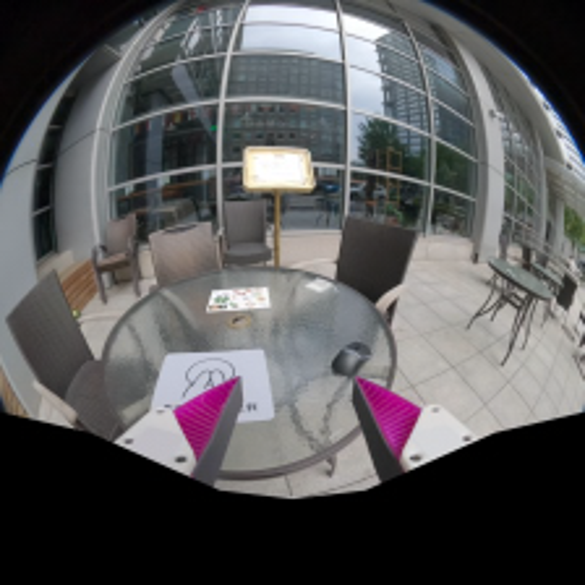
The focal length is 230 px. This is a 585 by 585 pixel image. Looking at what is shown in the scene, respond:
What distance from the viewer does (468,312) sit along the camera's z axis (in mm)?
2085

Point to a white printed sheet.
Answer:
(238, 299)

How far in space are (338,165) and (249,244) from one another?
170.9 centimetres

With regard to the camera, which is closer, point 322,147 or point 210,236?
point 210,236

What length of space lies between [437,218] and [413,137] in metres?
1.60

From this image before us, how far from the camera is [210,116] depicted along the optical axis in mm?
2259

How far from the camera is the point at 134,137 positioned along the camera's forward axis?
210.6cm

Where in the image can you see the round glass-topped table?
(288,327)

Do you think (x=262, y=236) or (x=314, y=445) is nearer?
(x=314, y=445)

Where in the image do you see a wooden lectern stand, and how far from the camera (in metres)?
(275, 173), 1.256 metres

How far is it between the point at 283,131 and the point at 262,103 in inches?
22.22

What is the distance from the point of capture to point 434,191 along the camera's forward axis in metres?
3.28

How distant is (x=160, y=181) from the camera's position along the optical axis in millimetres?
2604

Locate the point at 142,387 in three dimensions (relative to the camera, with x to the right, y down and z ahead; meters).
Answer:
(-0.356, 0.227, 0.415)

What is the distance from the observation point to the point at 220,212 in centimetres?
282.4

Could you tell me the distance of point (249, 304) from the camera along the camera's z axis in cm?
77.3

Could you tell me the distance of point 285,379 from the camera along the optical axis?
1.572 feet

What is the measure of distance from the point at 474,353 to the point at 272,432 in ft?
6.62

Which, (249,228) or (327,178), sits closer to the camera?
(249,228)

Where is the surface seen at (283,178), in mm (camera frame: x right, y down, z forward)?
(-58, -681, 1262)
